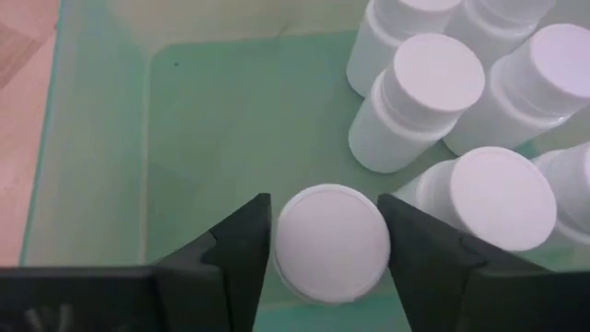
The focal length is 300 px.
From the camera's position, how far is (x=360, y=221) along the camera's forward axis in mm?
93

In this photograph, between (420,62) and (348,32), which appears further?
(348,32)

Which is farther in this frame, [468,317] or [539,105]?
[539,105]

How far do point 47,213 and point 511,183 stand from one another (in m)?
0.156

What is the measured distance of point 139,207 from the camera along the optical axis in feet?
0.526

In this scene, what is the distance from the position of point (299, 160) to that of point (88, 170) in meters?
0.102

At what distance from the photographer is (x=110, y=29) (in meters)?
0.153

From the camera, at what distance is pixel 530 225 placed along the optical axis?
96 mm

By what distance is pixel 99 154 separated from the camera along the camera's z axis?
131mm

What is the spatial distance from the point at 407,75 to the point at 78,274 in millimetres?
113

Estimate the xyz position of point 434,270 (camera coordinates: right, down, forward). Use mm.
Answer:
(34, 25, 71)

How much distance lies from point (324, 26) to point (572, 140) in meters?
0.172

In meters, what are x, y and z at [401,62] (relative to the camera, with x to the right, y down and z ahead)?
(0.041, -0.040, 0.114)

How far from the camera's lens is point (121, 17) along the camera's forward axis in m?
0.161

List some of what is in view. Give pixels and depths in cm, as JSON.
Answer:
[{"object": "bottle", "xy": [333, 242], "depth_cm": 9.1}]

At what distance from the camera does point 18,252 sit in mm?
153

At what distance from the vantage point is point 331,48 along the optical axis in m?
0.202

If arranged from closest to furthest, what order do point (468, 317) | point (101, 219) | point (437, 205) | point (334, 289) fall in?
1. point (468, 317)
2. point (334, 289)
3. point (437, 205)
4. point (101, 219)
